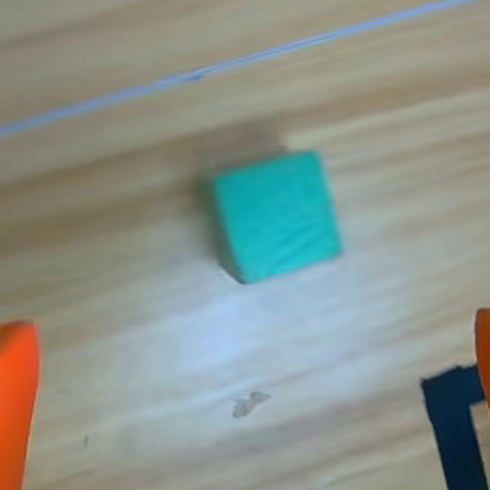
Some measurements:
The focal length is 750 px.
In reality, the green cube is 1.8 inches wide.
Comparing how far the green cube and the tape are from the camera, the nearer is the green cube.
